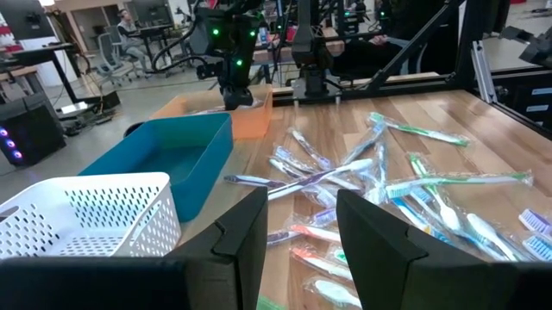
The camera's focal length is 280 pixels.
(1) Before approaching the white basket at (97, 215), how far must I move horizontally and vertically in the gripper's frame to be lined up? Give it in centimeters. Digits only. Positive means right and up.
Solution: [-25.6, -14.7]
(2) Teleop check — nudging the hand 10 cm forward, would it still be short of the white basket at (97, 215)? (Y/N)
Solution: Y
